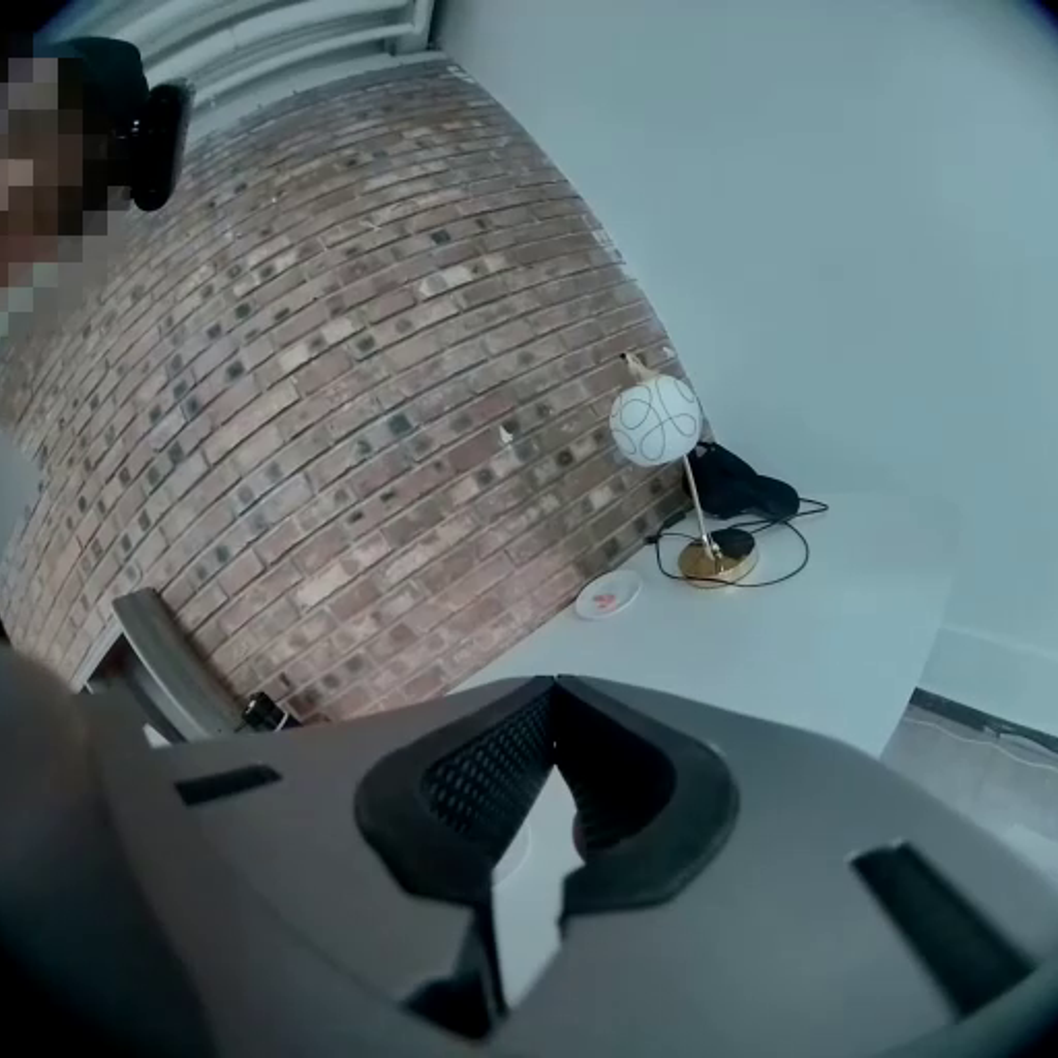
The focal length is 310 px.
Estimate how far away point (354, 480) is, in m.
0.531
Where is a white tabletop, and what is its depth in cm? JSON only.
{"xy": [794, 641], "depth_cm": 33.1}
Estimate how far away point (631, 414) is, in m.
0.394
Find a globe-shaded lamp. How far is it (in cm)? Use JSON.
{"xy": [662, 426], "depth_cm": 38.1}
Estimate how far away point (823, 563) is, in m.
0.402
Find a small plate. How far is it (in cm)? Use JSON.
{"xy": [606, 598], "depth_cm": 64.1}
